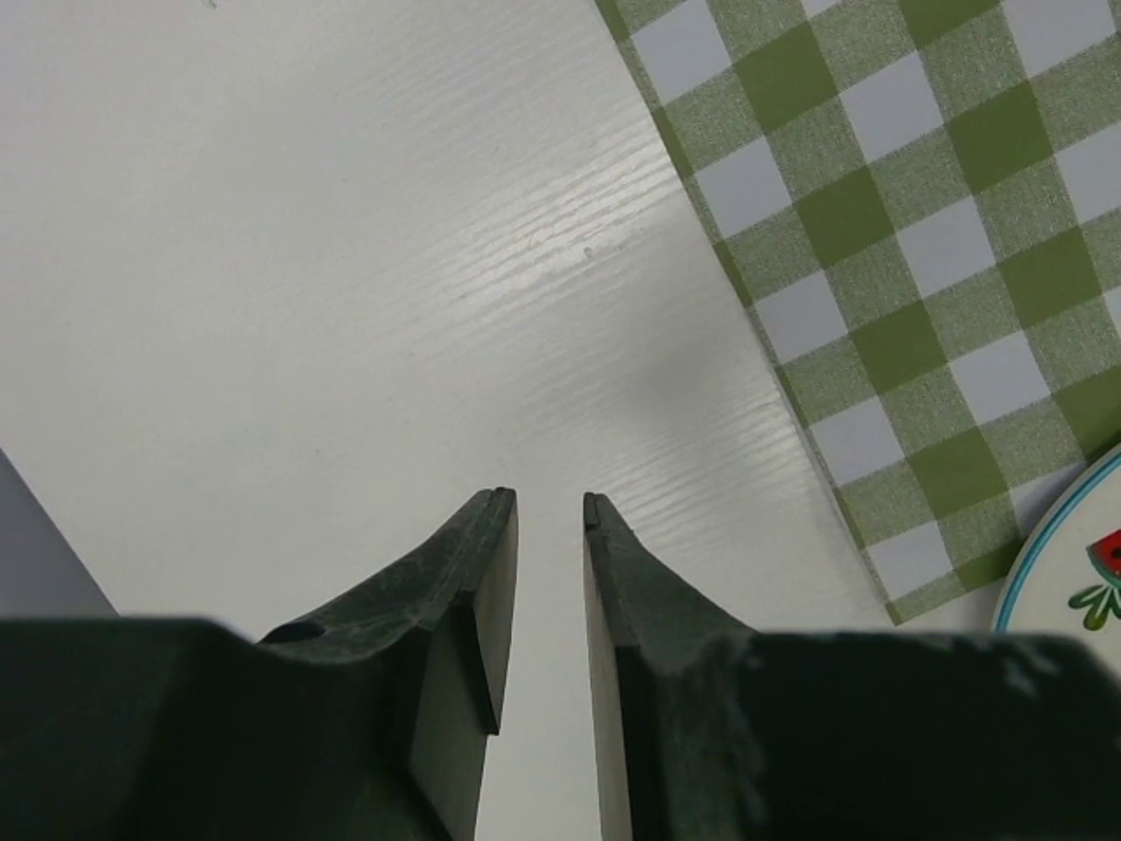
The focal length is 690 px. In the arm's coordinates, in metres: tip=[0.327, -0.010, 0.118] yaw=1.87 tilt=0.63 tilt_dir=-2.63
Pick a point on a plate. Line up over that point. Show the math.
Plate: pixel (1064, 579)
Going straight down, the gripper lands at: (605, 393)
Gap right in the picture: about 0.164 m
Gap up in the picture: about -0.059 m
Picture right, in the arm's axes = (cos(yaw), sin(yaw)) = (cos(1.87), sin(1.87)) = (-0.295, 0.956)
Picture up, in the arm's axes = (-sin(yaw), cos(yaw)) = (-0.956, -0.295)
Move = gap right * picture right + gap up * picture up = 0.164 * (-0.295, 0.956) + (-0.059) * (-0.956, -0.295) = (0.008, 0.174) m
New position = tip + move = (0.327, -0.010) + (0.008, 0.174) = (0.335, 0.164) m
Distance to move = sqrt(0.008^2 + 0.174^2) = 0.174 m
Lined up already (within 0.02 m)? 0.174 >= 0.02, so no
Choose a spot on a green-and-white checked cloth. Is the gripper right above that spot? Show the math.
Green-and-white checked cloth: pixel (901, 165)
Going straight down, the gripper lands at: (605, 393)
Gap right in the picture: about 0.093 m
Gap up in the picture: about 0.078 m
Picture right, in the arm's axes = (cos(yaw), sin(yaw)) = (cos(1.87), sin(1.87)) = (-0.295, 0.956)
Picture up, in the arm's axes = (-sin(yaw), cos(yaw)) = (-0.956, -0.295)
Move = gap right * picture right + gap up * picture up = 0.093 * (-0.295, 0.956) + 0.078 * (-0.956, -0.295) = (-0.102, 0.066) m
New position = tip + move = (0.327, -0.010) + (-0.102, 0.066) = (0.225, 0.056) m
Distance to move = sqrt((-0.102)^2 + 0.066^2) = 0.121 m
Lined up (within 0.02 m)? 0.121 >= 0.02, so no
